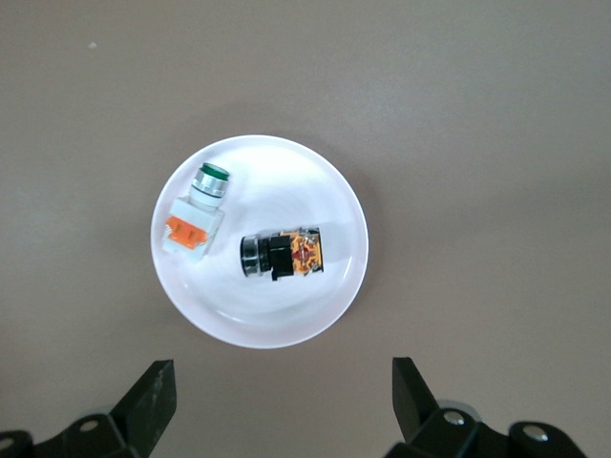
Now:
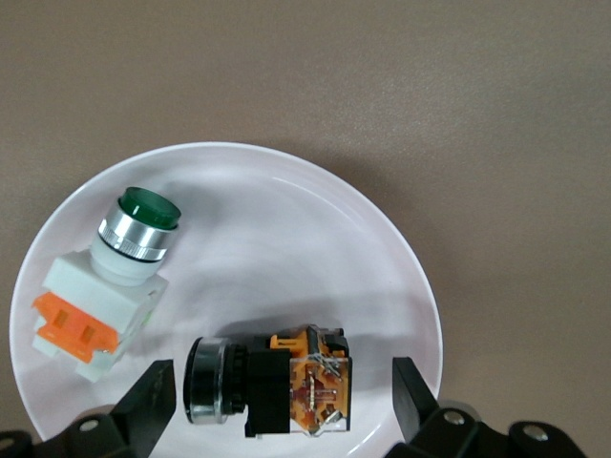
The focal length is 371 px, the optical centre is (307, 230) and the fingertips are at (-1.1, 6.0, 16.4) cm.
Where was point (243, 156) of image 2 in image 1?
[257, 141]
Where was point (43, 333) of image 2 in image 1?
[170, 237]
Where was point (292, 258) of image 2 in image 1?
[288, 192]
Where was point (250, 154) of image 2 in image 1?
[261, 140]
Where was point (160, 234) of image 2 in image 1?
[221, 182]
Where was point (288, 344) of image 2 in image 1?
[289, 233]
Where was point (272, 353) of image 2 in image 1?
[281, 237]
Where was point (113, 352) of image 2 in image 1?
[204, 243]
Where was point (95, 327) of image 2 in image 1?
[195, 231]
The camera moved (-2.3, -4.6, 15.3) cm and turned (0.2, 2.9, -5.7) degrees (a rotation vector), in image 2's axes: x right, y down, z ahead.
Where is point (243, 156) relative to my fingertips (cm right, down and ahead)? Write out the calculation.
Match in image 1: (257, 141)
Lens distortion: small, but the shift is too small to rely on once the turn is undone
Estimated depth ≈ 14.8 cm
Right of the camera = (x - centre x) × depth / focal length = (243 - 307) × 14.8 / 371 = -2.6 cm
Down from the camera = (y - centre y) × depth / focal length = (156 - 230) × 14.8 / 371 = -3.0 cm
From the fingertips = (right, down, depth) - fingertips = (-2.6, -3.0, 14.8) - (-1.1, 6.0, 16.4) = (-1.5, -9.0, -1.6) cm
Is that point where the fingertips would close? no
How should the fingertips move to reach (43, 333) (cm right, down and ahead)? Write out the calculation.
Match in image 1: (170, 237)
Lens distortion: small
Corrected for the turn = (170, 237) rotated by (-0.2, -2.9, 5.7) degrees = (148, 224)
Shift in y = 224 - 333 = -109 px
Pixels from centre = 224 - 230 = -6 px
Depth = (focal length × move down - pixels from centre × move ahead) / shift = (371 × (-4.6) - (-6) × 15.3) / (-109) = (-1706.6 - (-91.8)) / (-109) = -1614.8 / (-109) = 14.8 cm
Right of the camera ≈ -10.7 cm
Down from the camera ≈ 4.2 cm
From the fingertips = (right, down, depth) - fingertips = (-10.7, 4.2, 14.8) - (-1.1, 6.0, 16.4) = (-9.6, -1.8, -1.6) cm
Is that point where the fingertips would close? no
